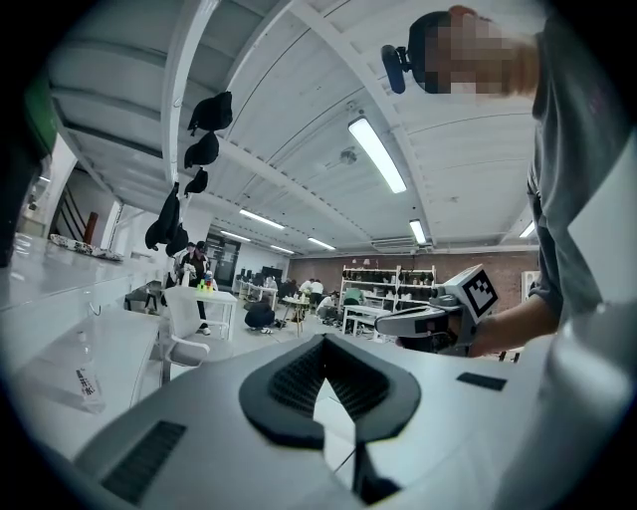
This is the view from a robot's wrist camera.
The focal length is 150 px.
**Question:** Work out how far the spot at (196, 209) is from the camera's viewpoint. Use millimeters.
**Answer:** 3701 millimeters

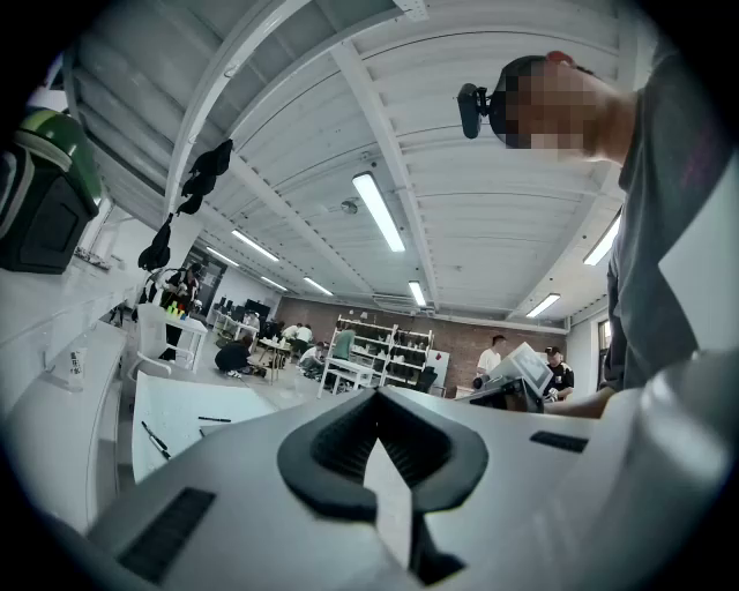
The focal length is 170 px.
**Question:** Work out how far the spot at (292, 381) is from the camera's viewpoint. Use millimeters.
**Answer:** 3368 millimeters

